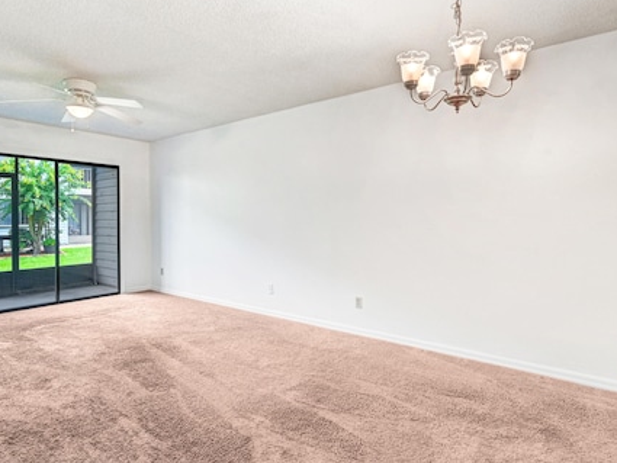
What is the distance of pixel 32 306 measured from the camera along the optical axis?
17.4 feet

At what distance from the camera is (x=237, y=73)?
11.8 feet

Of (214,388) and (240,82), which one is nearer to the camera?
(214,388)

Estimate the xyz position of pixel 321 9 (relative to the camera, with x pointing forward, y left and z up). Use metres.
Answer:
(2.52, -0.08, 1.46)

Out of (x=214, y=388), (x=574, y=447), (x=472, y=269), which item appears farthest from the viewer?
(x=472, y=269)

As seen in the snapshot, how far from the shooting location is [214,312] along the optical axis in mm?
5159

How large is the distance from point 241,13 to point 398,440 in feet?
9.22

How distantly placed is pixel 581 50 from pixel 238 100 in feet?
10.5

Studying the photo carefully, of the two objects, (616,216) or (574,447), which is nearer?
(574,447)

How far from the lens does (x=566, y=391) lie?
3023 millimetres

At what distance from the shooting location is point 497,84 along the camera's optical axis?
11.4ft

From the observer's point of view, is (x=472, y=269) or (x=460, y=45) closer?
(x=460, y=45)

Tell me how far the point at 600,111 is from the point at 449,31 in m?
1.28

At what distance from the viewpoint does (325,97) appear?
4449 mm

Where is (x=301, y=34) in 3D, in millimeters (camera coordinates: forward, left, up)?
(2862, 63, 1471)

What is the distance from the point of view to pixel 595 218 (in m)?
3.08

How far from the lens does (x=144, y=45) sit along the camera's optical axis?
2.94m

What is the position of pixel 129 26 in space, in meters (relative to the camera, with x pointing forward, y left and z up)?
(2.64, 1.27, 1.45)

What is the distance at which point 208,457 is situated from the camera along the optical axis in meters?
2.07

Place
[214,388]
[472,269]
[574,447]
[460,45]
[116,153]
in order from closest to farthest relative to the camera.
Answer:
[460,45], [574,447], [214,388], [472,269], [116,153]

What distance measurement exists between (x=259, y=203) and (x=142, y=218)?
8.51 feet

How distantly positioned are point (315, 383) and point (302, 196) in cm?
233

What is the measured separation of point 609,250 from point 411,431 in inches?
79.5
